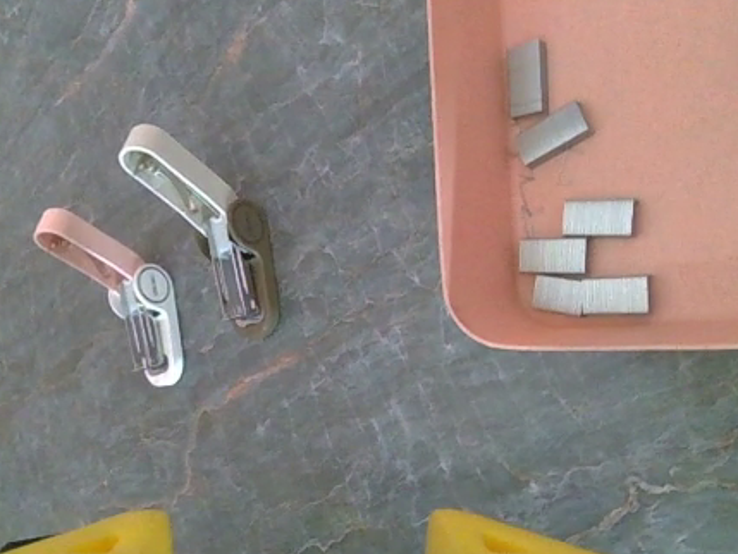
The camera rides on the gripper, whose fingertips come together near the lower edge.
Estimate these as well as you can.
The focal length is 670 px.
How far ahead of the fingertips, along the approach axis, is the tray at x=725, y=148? Around 5.3in.
